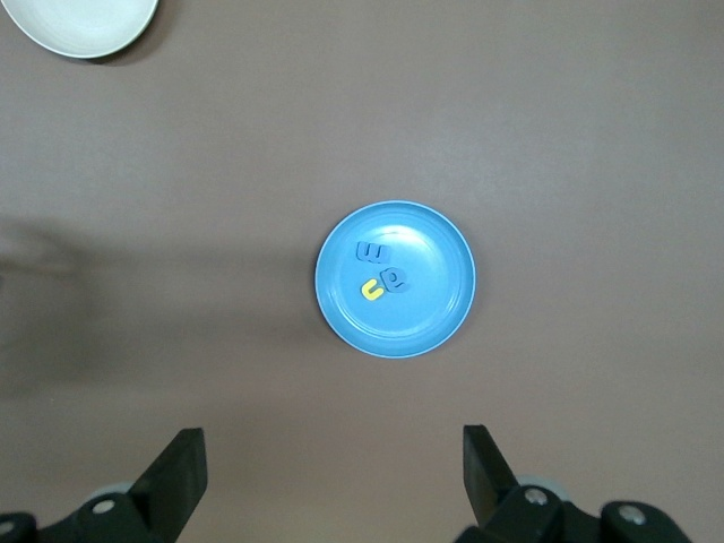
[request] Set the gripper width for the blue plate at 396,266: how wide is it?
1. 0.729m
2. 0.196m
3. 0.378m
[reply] 2
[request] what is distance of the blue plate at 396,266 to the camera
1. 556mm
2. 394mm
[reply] 1
